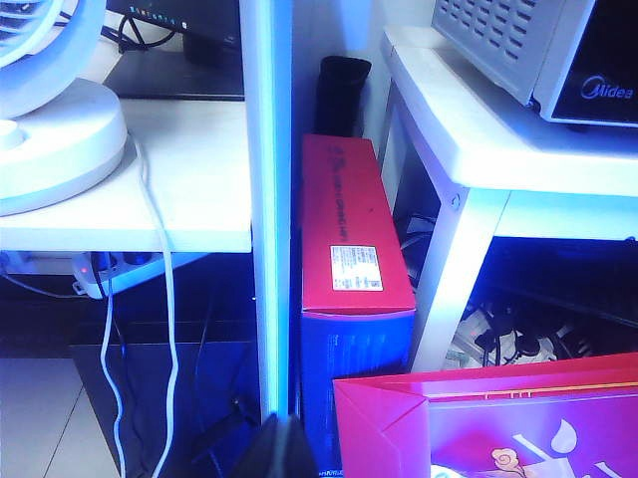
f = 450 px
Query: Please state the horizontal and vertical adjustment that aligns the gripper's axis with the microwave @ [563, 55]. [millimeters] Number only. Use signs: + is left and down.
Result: (-170, -39)
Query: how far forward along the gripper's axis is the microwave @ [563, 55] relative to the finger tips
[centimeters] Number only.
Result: 27.4
